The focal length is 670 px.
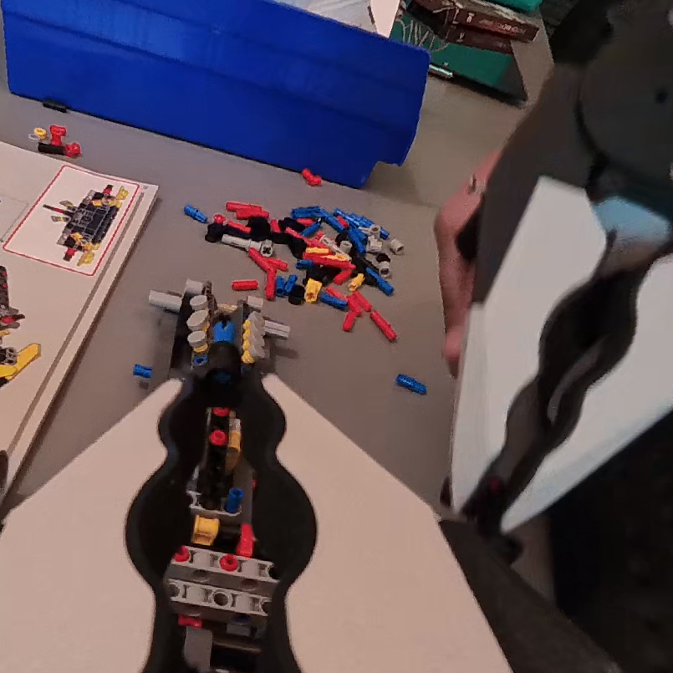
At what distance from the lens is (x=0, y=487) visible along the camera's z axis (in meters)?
0.218

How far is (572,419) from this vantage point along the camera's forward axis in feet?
0.687

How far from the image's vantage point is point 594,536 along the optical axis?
0.986ft

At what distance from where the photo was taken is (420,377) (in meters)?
0.384

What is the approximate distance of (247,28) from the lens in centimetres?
46.7

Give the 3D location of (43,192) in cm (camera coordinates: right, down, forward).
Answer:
(-17.3, -8.0, 39.4)

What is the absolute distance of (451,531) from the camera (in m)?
0.095

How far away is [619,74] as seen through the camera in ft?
0.725

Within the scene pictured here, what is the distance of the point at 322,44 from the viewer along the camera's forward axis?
1.567 ft

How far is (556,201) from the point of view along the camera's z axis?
8.61 inches

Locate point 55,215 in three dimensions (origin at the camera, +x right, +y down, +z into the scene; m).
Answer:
(-0.160, -0.065, 0.379)
